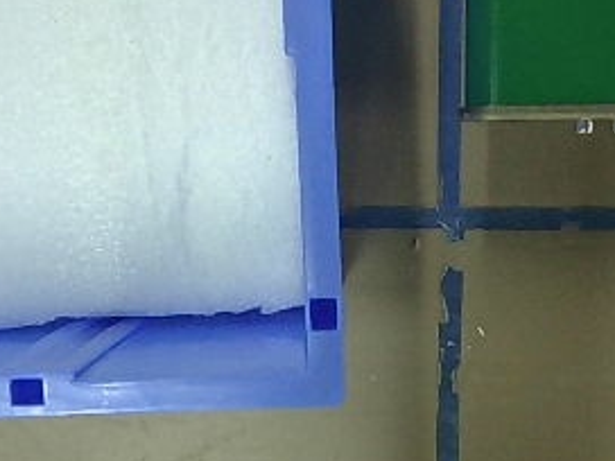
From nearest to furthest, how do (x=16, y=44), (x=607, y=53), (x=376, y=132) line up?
(x=607, y=53)
(x=16, y=44)
(x=376, y=132)

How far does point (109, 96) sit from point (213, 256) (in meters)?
0.076

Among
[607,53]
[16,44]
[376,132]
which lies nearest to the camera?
[607,53]

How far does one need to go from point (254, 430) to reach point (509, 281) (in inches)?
5.16

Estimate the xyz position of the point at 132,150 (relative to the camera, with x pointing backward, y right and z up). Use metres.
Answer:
(-0.426, -0.071, 0.032)

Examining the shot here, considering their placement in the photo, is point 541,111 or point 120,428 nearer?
point 541,111

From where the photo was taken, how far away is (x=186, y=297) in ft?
1.403

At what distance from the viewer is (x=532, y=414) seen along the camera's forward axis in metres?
0.462

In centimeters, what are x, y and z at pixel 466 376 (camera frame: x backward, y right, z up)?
(-46.2, 7.1, -6.5)

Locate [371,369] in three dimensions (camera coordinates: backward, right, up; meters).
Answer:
(-0.462, 0.029, -0.062)

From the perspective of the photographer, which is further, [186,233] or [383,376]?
[383,376]

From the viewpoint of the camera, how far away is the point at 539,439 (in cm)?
46.3

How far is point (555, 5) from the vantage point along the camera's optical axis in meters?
0.386

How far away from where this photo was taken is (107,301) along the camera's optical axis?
0.428 m

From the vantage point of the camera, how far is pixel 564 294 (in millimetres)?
460

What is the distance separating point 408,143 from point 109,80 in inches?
5.08

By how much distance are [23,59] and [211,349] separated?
5.67 inches

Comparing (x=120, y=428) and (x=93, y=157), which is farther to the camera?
(x=120, y=428)

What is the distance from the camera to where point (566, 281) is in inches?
18.11

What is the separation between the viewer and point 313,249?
12.72 inches

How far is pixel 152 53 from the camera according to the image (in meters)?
0.425

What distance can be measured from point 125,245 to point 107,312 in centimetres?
2.9

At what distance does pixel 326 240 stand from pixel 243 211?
0.109 metres
